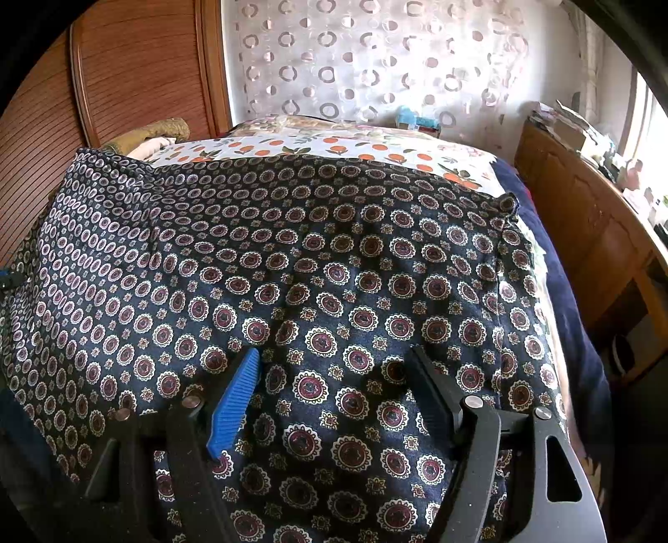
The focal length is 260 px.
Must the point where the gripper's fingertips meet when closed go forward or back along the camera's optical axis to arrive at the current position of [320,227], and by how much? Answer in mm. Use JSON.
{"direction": "forward", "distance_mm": 53}

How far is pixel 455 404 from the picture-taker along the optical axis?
7.2 centimetres

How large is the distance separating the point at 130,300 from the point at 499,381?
23.7 centimetres

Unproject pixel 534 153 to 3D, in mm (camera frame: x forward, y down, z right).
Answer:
(1254, -946, 1426)

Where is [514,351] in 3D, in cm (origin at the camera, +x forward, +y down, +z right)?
(11.7, 3.5, 10.1)

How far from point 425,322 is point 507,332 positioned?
0.051 m

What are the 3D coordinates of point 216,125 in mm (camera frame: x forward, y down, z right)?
(1099, -859, -619)

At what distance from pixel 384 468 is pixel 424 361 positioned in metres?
0.049

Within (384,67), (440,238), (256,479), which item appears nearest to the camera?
(256,479)

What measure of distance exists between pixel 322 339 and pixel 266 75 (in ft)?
7.639

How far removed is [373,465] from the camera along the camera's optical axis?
90 mm

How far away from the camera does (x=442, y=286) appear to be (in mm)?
144

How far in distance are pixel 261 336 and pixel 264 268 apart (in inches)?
1.92

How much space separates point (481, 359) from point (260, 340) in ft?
0.385

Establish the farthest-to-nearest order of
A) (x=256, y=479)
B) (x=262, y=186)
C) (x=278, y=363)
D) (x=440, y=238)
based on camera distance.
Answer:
1. (x=262, y=186)
2. (x=440, y=238)
3. (x=278, y=363)
4. (x=256, y=479)

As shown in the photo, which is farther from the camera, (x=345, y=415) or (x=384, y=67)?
(x=384, y=67)

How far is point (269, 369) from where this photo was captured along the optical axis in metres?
0.119

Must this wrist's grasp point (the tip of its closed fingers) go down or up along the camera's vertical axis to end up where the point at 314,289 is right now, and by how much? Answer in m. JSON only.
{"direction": "up", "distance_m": 0.035}

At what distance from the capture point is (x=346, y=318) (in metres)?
0.139

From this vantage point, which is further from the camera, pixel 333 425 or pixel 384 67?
pixel 384 67

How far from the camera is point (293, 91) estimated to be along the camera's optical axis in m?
1.668

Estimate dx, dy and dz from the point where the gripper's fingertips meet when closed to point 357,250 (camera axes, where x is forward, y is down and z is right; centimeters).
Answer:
(3.7, -6.0, 1.4)

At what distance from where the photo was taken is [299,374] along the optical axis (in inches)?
4.52

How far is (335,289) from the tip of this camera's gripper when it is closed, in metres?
0.041

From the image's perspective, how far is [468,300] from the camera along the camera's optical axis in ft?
0.448

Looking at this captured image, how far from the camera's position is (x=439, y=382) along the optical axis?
0.085 metres
